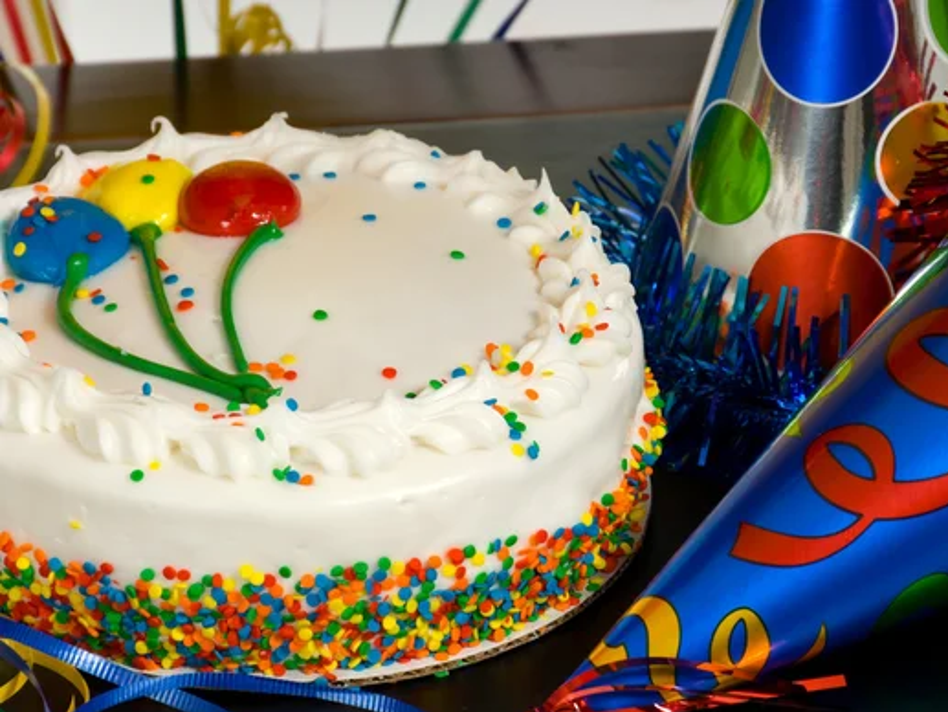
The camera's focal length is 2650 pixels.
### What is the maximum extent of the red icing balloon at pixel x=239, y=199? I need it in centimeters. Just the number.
3.9

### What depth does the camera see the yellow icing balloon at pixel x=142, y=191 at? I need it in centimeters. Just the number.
88.0

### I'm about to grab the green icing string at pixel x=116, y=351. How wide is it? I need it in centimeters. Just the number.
0.5

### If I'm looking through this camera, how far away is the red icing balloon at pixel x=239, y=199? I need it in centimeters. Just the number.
87.0

